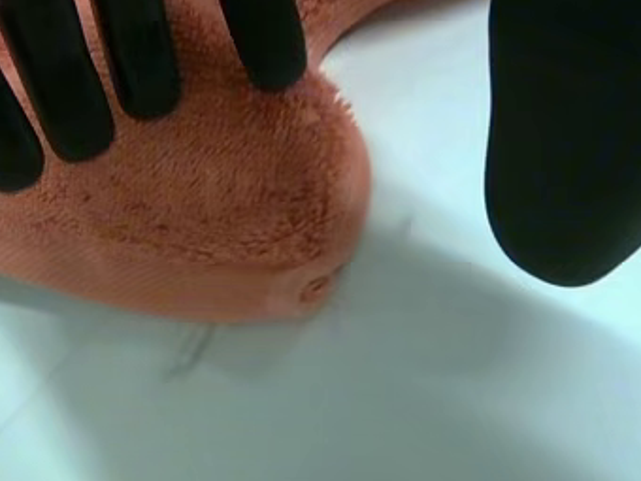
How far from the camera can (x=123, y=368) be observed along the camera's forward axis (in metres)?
0.17

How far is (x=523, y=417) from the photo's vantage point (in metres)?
0.13

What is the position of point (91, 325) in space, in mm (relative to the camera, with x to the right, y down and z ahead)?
(-58, 21, 182)

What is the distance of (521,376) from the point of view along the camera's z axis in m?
0.14

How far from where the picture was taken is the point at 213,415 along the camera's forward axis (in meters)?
0.15

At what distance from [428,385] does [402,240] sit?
0.03 m

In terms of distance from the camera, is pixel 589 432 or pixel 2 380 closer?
pixel 589 432

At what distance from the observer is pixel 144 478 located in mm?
152

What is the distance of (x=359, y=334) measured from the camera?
152 millimetres

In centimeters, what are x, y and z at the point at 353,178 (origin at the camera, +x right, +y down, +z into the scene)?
(0.7, -1.3, 16.2)

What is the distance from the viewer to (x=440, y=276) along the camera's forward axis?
0.500ft

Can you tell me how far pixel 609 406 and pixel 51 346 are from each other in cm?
12.8

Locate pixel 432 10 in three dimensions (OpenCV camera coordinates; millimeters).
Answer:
(28, -58, 191)

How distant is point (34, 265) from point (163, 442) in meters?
0.05

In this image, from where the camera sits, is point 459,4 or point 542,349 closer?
point 542,349

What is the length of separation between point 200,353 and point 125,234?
0.03 meters

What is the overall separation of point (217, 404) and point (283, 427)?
17 mm

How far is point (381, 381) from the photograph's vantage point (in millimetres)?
145

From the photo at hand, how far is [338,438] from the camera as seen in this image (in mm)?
142
